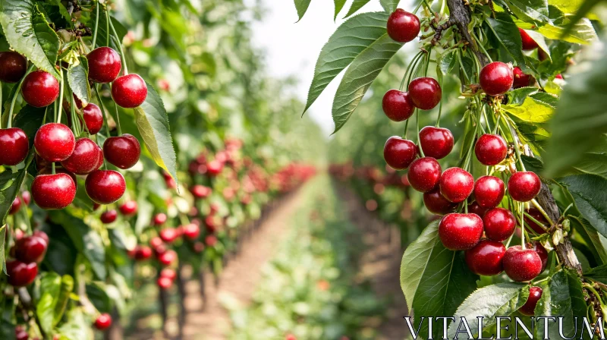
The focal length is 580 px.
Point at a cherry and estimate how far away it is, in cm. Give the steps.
Position in the image: (460, 231)
Endpoints: (438, 234), (482, 228)
Size in the image = sqrt((482 - 438)^2 + (234 - 228)^2) = 44 px
Actual size ≈ 2.6 cm
Depth = focal length * actual size / size in the image = 580 * 2.6 / 44 = 34.3 cm
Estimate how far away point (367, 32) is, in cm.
36.6
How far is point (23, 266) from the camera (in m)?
0.453
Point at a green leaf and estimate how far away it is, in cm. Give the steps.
Position in the image: (345, 49)
Endpoints: (303, 111), (378, 12)
Size in the image = sqrt((378 - 303)^2 + (111 - 12)^2) = 124 px
Actual size ≈ 7.7 cm
Depth = focal length * actual size / size in the image = 580 * 7.7 / 124 = 36.0 cm
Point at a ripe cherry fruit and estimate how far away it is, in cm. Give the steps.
Position in the image: (39, 89)
Endpoints: (21, 89), (58, 88)
Size in the image = sqrt((58 - 21)^2 + (89 - 88)^2) = 37 px
Actual size ≈ 2.1 cm
Depth = focal length * actual size / size in the image = 580 * 2.1 / 37 = 32.9 cm
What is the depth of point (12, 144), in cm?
31.7
